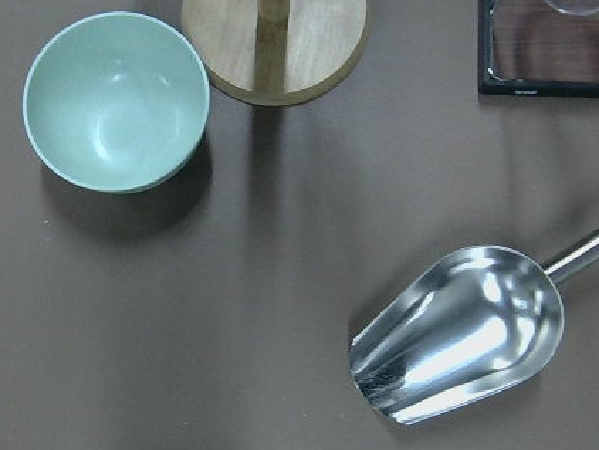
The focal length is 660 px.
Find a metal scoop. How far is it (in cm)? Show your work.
Pixel: (474, 327)
Edge pixels: (493, 246), (544, 366)
Apparent size = √((544 - 493)² + (366 - 246)²) = 130 px
Real size ≈ 8.8 cm
Depth = focal length · real size / apparent size = 660 · 8.8 / 130 = 44.7 cm
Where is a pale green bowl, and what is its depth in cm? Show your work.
Pixel: (115, 95)
Edge pixels: (26, 83), (204, 119)
Apparent size = √((204 - 26)² + (119 - 83)²) = 182 px
Real size ≈ 13.1 cm
Depth = focal length · real size / apparent size = 660 · 13.1 / 182 = 47.5 cm
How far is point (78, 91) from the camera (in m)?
0.50
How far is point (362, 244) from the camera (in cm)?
49.7
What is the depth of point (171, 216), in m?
0.51
